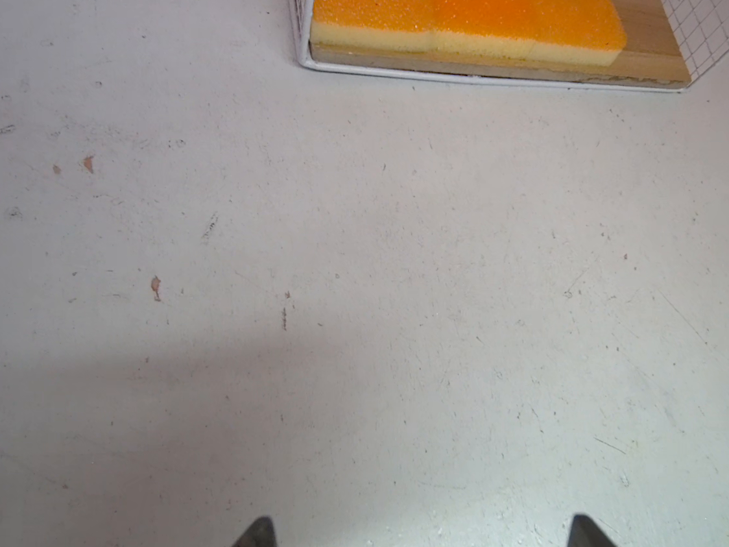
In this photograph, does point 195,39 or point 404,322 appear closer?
point 404,322

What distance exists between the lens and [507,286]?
24.2 centimetres

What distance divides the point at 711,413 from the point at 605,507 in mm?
99

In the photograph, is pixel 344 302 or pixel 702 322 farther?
pixel 702 322

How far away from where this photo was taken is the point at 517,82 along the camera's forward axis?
0.956 ft

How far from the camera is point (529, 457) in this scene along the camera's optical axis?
21.3 cm

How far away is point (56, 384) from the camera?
0.191 m

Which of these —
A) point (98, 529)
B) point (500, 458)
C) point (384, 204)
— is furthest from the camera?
point (384, 204)

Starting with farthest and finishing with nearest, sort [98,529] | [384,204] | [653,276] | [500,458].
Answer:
[653,276]
[384,204]
[500,458]
[98,529]

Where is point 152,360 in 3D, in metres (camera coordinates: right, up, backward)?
(-0.089, -0.035, -0.199)

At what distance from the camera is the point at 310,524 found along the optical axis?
0.188 metres

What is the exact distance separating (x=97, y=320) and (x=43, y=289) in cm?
2.4

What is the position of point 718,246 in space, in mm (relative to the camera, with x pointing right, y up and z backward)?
(257, 19, -284)

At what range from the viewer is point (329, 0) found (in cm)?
23.9

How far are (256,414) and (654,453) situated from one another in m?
0.218

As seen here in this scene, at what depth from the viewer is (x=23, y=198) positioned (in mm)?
213

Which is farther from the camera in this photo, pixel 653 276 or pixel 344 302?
pixel 653 276

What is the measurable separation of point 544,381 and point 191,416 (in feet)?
0.576

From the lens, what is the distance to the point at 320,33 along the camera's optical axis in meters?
0.244

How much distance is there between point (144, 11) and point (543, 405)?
29.0cm

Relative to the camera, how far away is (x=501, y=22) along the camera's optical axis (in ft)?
0.859

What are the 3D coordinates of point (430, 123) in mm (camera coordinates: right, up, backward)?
(42, 85, -268)

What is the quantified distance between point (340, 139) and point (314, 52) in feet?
0.152
